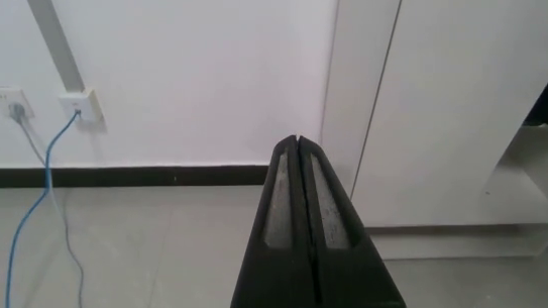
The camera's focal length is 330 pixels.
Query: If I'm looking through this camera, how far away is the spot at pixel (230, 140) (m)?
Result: Around 0.808 m.
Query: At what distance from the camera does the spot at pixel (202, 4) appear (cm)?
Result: Approximately 62.2 cm.
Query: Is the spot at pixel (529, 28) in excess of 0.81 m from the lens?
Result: No.
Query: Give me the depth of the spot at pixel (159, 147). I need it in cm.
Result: About 80.8 cm from the camera.
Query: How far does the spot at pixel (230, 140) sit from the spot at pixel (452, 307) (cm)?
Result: Close to 60.6 cm.
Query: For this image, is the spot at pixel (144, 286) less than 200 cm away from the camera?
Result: Yes.
